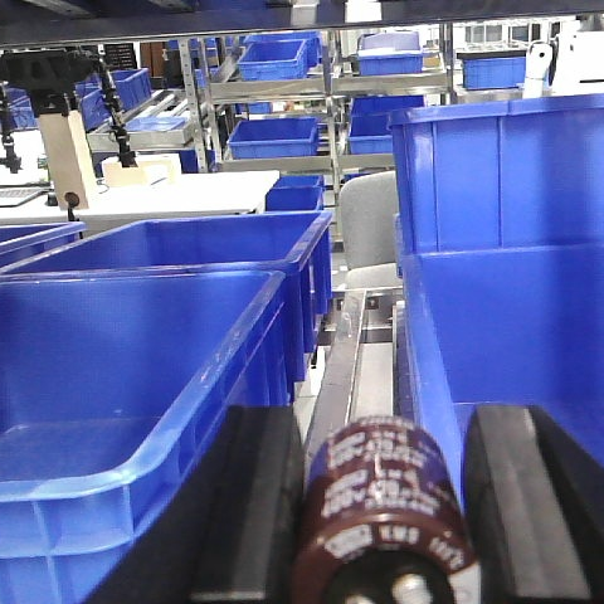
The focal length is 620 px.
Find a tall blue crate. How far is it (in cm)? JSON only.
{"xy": [559, 164], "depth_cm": 60.8}
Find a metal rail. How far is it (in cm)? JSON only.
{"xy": [357, 347], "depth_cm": 87.5}
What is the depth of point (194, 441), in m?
0.32
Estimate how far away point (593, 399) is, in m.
0.63
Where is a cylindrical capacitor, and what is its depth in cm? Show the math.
Position in the image: (380, 505)
Edges: (305, 509), (459, 509)
Apparent span = 459 − 305 = 154 px
True span ≈ 2.5 cm
Depth = focal length × true span / apparent span = 620 × 2.5 / 154 = 10.1 cm
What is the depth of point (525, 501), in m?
0.09
